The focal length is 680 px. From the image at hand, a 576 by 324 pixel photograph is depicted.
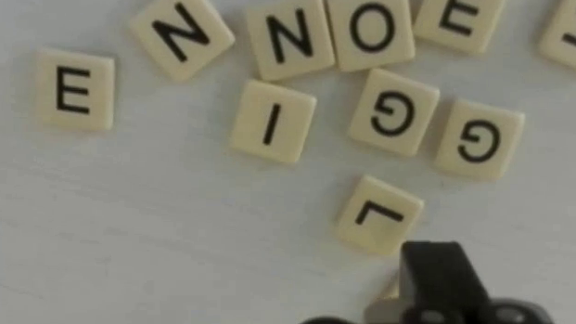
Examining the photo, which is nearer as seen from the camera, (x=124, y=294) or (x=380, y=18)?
(x=380, y=18)

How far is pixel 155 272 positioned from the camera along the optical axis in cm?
19.4

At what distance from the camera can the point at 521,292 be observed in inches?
7.64

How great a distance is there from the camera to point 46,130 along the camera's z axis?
0.178 meters

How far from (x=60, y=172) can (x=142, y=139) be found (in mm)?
24

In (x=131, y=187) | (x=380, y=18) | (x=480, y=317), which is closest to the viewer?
(x=480, y=317)

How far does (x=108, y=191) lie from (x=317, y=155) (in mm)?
57

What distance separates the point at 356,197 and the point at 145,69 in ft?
0.207

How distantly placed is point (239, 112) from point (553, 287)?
0.104 metres

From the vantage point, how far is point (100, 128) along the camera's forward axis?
0.570 feet

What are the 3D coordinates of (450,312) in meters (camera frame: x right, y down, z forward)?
(0.031, 0.029, 0.128)

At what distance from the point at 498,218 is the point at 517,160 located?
18 mm

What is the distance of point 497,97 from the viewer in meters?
0.172

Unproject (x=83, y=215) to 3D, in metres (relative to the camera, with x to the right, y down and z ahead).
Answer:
(-0.055, 0.015, 0.187)

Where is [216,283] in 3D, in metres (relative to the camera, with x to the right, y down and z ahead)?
(-0.020, 0.035, 0.194)

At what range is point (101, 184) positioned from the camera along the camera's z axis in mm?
183

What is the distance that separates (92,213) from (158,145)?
0.092 ft

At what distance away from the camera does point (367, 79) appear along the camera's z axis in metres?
0.171

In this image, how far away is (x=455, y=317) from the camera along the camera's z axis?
12.5cm

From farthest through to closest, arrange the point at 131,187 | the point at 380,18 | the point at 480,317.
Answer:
the point at 131,187 > the point at 380,18 > the point at 480,317

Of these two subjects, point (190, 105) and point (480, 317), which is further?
point (190, 105)

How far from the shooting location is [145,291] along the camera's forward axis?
19.6 centimetres
